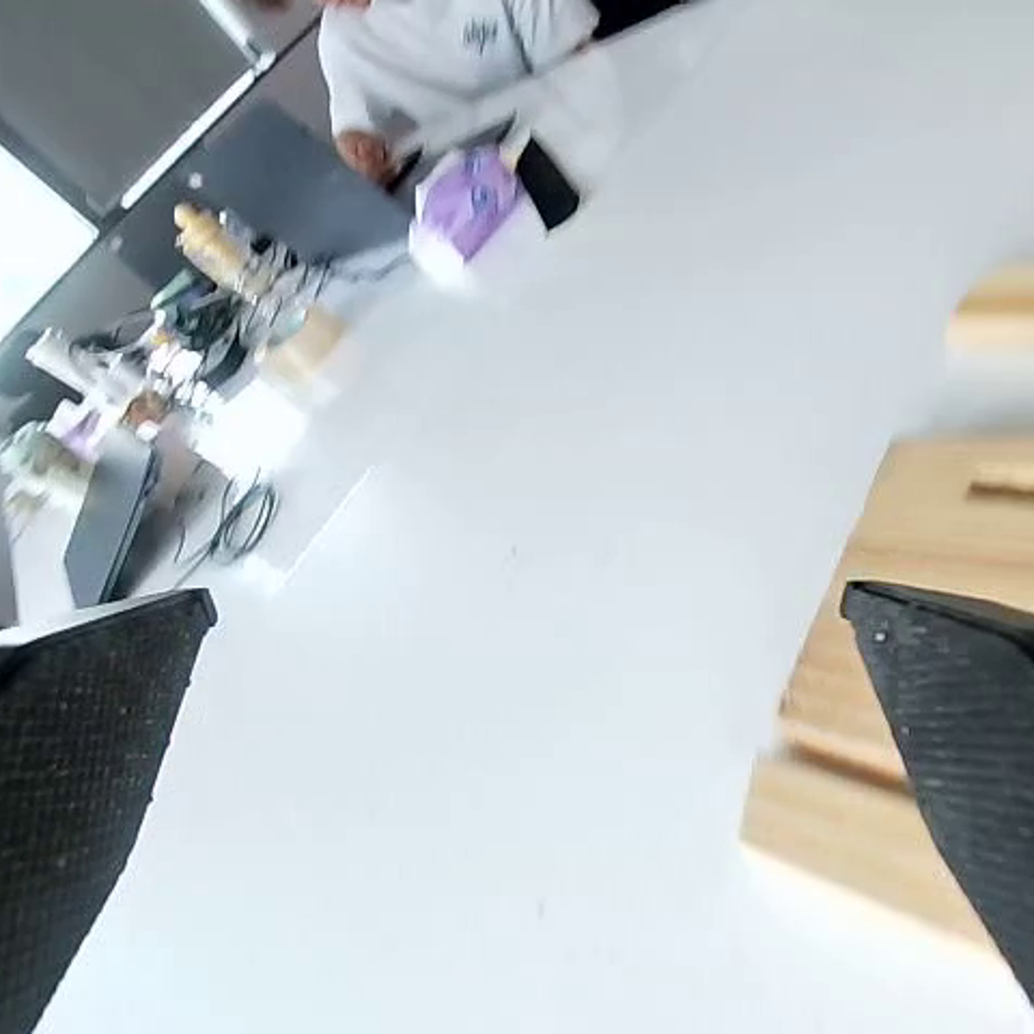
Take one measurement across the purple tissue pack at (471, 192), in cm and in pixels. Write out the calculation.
Physical span ≈ 10.8 cm
Edges: (432, 236), (501, 159)
Span in pixels = √((501 - 432)² + (236 - 159)²) = 103 px
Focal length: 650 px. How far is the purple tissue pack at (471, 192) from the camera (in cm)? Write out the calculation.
Depth = focal length · physical span / span in pixels = 650 · 10.8 / 103 = 68.2 cm
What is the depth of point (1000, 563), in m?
0.202
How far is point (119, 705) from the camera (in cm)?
7.6
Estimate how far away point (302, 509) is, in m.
0.599
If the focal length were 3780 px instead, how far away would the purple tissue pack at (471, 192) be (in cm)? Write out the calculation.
Depth = focal length · physical span / span in pixels = 3780 · 10.8 / 103 = 396.3 cm
